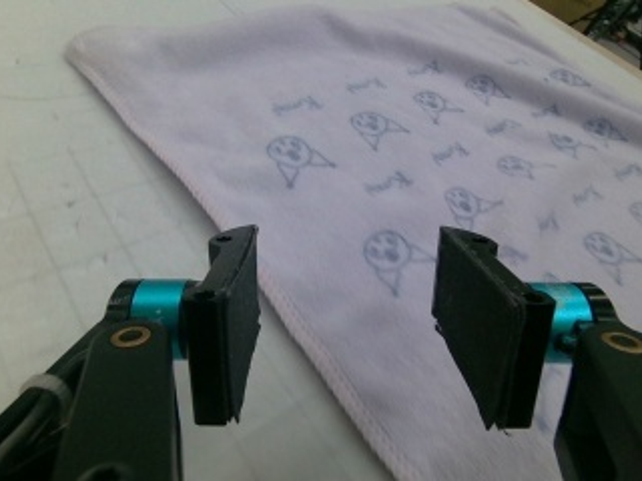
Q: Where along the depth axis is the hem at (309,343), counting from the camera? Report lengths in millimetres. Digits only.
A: 135
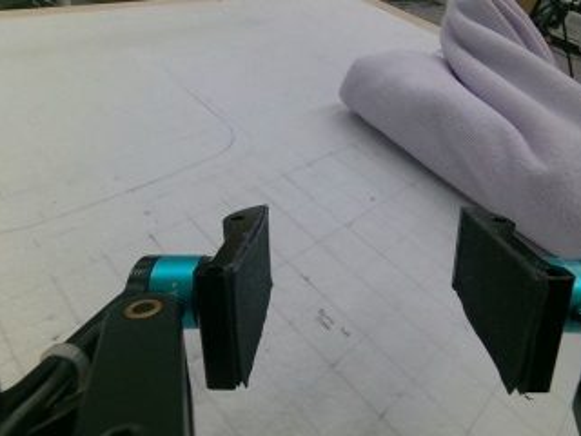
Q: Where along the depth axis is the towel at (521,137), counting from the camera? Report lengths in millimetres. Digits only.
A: 204
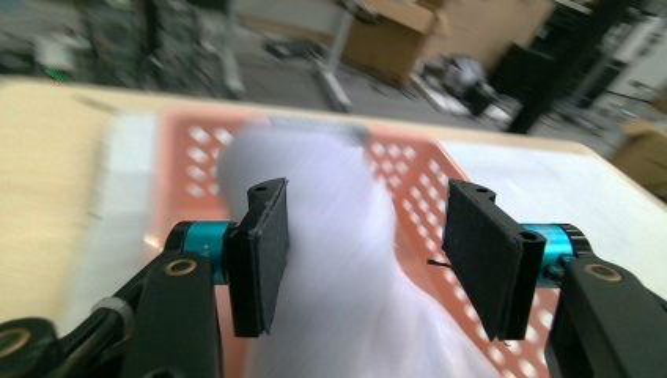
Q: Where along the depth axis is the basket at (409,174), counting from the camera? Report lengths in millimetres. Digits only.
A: 298
